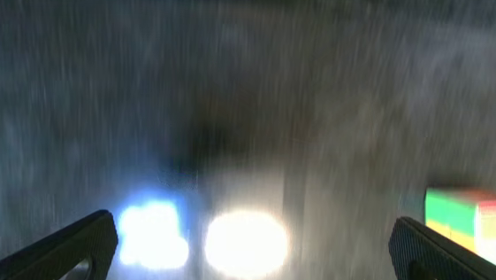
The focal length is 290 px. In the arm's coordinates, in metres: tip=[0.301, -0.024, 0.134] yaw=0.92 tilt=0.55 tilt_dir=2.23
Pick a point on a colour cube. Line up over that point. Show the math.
Colour cube: at (485, 221)
Going straight down, the gripper lands at: (229, 174)
Error right in the image ≈ 0.176 m
Error up in the image ≈ -0.027 m
Image right, in the arm's axes = (cos(yaw), sin(yaw)) = (cos(0.92), sin(0.92)) = (0.606, 0.796)
Image up, in the arm's axes = (-sin(yaw), cos(yaw)) = (-0.796, 0.606)
Move = error right × image right + error up × image up = 0.176 × (0.606, 0.796) + (-0.027) × (-0.796, 0.606) = (0.128, 0.124) m
Goal = tip + move = (0.301, -0.024) + (0.128, 0.124) = (0.429, 0.100) m
Length of the move = √(0.128² + 0.124²) = 0.178 m
Lined up already (within 0.02 m)? 0.178 ≥ 0.02, so no
